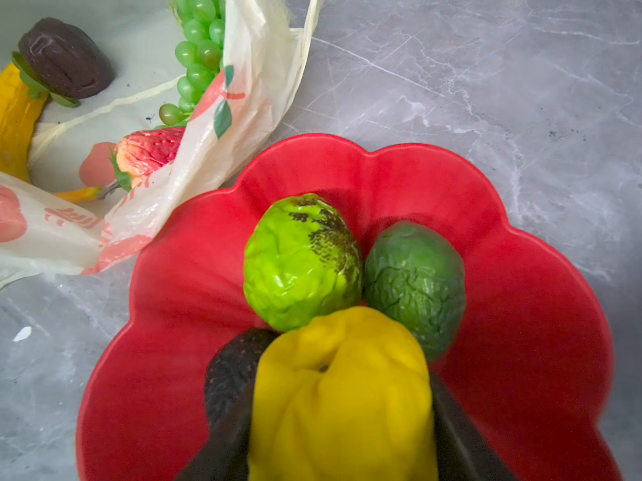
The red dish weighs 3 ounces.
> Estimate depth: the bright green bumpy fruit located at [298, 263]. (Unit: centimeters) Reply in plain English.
The photo places the bright green bumpy fruit located at [298, 263] at a depth of 12.6 cm.
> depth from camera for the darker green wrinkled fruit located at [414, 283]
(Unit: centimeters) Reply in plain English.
The darker green wrinkled fruit located at [414, 283] has a depth from the camera of 13.1 cm.
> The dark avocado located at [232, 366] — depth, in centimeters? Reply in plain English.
In camera coordinates, the dark avocado located at [232, 366] has a depth of 13.6 cm.
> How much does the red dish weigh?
3 ounces
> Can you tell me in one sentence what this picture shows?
A gripper holds a yellow fake fruit or vegetable over a red scalloped dish with wrinkled green and black pieces in it, beside a plastic bag of more artificial produce on a grey surface.
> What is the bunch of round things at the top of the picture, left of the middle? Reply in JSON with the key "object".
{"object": "green grapes"}
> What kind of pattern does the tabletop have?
Grey marble with pale veins
